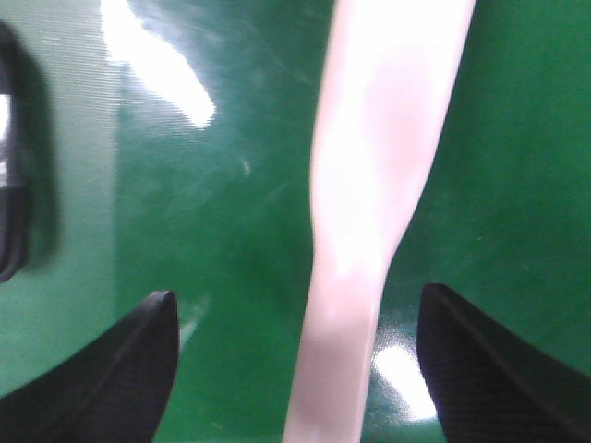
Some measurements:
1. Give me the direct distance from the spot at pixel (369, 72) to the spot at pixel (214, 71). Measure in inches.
3.1 in
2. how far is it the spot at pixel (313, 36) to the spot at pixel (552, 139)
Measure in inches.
4.2 in
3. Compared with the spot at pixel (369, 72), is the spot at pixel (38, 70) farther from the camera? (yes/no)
yes
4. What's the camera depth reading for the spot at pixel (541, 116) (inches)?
7.5 in
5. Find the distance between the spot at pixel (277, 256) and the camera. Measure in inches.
8.3 in
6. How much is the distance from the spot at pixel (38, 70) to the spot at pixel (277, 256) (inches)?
5.1 in
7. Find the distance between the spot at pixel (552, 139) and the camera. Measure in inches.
7.6 in
